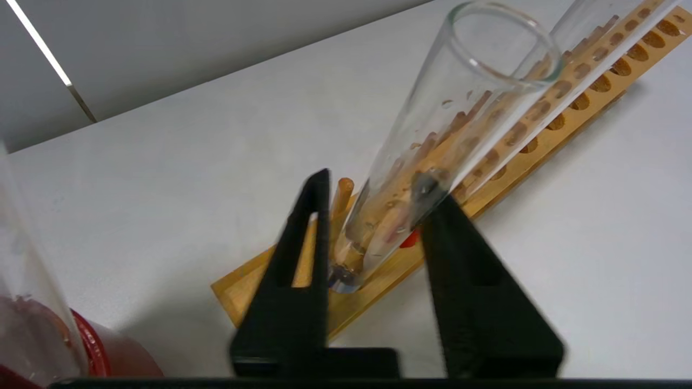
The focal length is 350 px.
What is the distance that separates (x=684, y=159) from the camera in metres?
0.323

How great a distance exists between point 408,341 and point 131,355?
14.4 centimetres

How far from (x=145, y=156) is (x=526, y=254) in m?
0.281

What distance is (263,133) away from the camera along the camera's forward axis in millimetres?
272

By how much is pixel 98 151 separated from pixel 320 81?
0.181 meters

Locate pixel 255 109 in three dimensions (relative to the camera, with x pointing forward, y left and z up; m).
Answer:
(0.283, 0.070, 0.067)

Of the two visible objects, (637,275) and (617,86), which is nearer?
(617,86)

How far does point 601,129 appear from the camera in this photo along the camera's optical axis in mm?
328

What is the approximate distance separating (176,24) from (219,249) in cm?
16.3

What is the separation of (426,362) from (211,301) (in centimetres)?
13.1

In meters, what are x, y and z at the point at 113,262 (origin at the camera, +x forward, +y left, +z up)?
(0.208, 0.137, -0.043)

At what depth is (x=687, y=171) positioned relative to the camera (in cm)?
31.5

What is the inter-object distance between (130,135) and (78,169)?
0.041 meters

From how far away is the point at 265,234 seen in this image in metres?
0.230

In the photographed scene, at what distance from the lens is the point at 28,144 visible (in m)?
0.243

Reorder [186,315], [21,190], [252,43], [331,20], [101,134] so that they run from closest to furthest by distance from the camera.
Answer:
1. [186,315]
2. [21,190]
3. [101,134]
4. [252,43]
5. [331,20]

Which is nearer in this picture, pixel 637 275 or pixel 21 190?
pixel 21 190

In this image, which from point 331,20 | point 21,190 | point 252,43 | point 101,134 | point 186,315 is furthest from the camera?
point 331,20

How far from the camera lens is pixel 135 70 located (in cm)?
25.4

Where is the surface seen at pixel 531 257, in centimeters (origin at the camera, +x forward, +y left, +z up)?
(24.8, -13.5, -4.7)

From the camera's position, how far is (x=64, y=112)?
0.800 ft

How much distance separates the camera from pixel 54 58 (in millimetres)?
216

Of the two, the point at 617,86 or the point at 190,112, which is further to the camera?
the point at 190,112
